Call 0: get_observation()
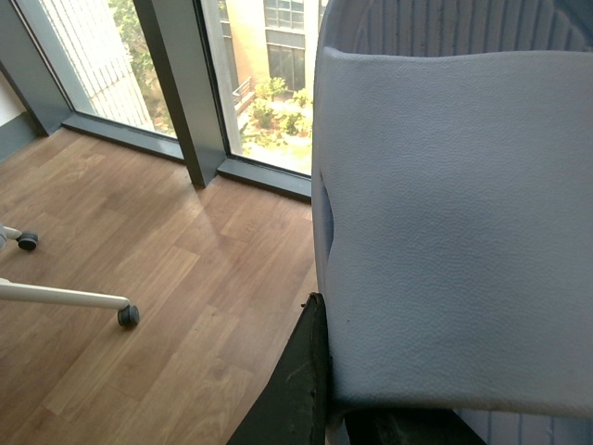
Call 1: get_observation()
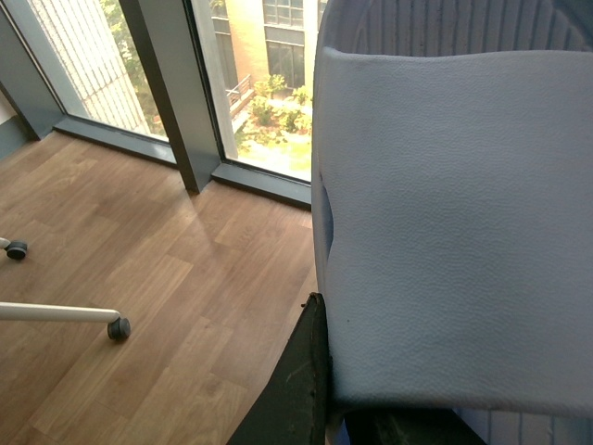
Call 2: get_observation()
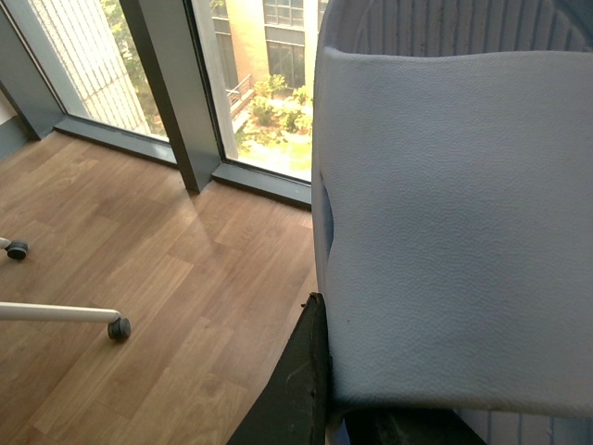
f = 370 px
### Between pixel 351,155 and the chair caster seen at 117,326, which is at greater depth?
chair caster seen at 117,326

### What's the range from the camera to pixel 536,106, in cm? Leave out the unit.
7.0

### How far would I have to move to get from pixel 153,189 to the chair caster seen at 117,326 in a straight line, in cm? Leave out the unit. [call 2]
51.9

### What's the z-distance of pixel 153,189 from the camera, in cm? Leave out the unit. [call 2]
123.3

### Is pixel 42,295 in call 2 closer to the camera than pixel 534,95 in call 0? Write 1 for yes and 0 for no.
0

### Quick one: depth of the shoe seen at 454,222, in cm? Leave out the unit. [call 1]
6.6

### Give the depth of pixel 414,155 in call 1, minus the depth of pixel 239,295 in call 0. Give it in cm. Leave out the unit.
-88.3

